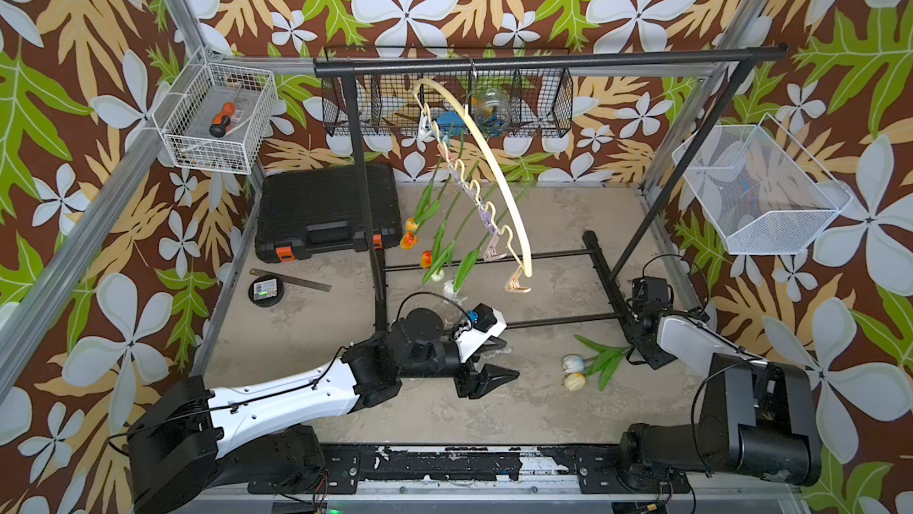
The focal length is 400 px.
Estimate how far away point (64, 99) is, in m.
0.59
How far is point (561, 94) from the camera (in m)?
0.98
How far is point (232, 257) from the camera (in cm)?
111.8
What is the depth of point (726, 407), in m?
0.45
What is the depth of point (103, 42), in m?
0.66
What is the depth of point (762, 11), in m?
0.84
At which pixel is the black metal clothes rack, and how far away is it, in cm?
(349, 69), 50.2 cm
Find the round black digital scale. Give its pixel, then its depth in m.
(265, 291), 0.979 m
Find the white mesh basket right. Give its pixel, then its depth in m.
(764, 193), 0.821 m
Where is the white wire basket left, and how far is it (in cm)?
(215, 118), 81.4 cm
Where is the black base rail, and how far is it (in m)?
(397, 468), 0.768 m
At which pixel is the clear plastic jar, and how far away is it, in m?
(493, 118), 0.979 m
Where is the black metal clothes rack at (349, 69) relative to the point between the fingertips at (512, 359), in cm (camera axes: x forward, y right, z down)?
-18.2, -23.8, -42.1
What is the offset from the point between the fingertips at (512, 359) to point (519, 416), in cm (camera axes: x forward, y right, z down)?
14.4, 4.2, 16.6
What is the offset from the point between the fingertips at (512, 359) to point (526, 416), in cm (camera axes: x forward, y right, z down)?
14.3, 5.6, 16.5
